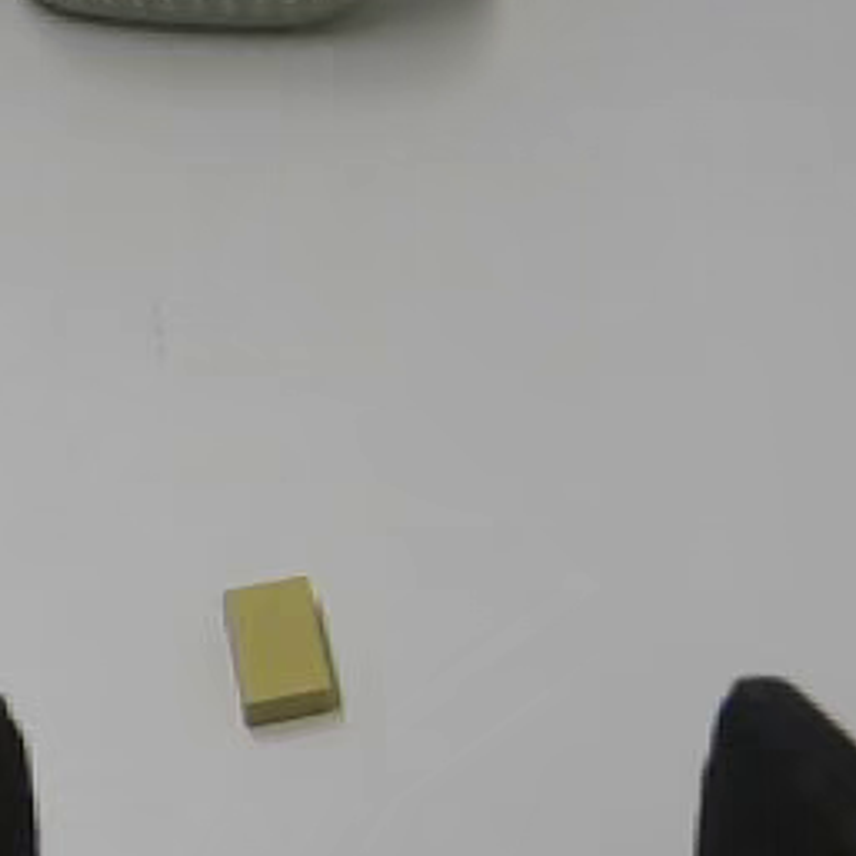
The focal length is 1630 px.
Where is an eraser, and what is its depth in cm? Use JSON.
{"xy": [284, 647], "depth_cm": 37.7}
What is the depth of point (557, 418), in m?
0.434
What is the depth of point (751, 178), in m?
0.492
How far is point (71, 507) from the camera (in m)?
0.413
